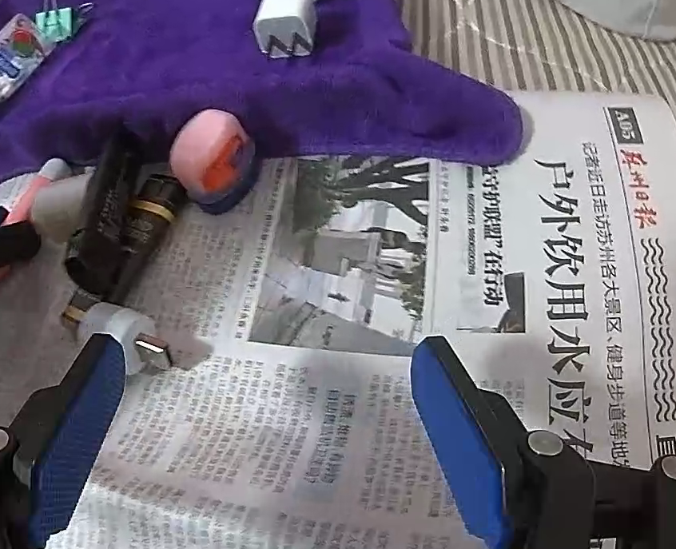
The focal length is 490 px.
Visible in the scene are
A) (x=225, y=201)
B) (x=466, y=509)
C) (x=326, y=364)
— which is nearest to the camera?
(x=466, y=509)

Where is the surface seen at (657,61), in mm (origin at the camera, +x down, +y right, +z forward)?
(-107, 182, 211)

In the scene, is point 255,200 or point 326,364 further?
point 255,200

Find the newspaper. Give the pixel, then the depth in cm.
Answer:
(339,471), 14.2 cm

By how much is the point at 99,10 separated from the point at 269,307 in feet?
0.96

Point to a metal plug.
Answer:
(131, 340)

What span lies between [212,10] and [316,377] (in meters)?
0.24

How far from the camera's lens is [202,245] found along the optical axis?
0.19 metres

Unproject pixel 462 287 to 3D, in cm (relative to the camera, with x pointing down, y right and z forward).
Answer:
(0.5, 4.4, 17.0)

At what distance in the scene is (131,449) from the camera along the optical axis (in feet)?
0.50

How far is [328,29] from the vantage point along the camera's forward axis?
0.800 ft

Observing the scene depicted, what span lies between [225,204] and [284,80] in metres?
0.06

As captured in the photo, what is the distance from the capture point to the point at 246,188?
201mm

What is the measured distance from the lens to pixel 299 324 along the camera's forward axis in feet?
0.57

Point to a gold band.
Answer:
(151, 216)

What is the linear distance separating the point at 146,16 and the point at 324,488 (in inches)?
12.19

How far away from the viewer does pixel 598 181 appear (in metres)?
0.17

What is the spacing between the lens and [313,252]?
0.610 ft

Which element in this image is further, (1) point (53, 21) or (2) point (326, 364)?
(1) point (53, 21)

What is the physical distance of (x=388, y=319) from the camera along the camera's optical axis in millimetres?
169
